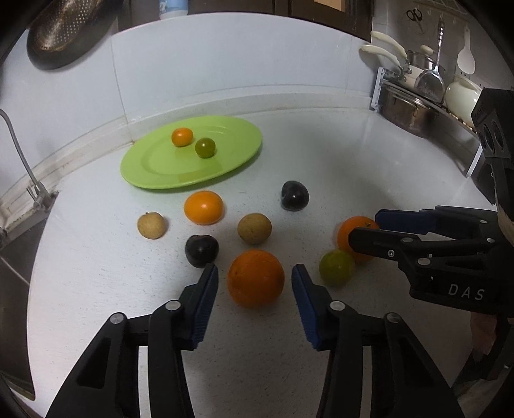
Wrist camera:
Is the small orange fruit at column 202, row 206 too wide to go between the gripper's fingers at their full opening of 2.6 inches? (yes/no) no
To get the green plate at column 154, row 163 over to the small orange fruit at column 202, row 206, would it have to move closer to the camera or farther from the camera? closer
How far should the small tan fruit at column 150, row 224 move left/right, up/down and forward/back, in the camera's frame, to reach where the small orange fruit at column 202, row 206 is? right: 1.9 inches, then up: 0.6 inches, then forward: 0.3 inches
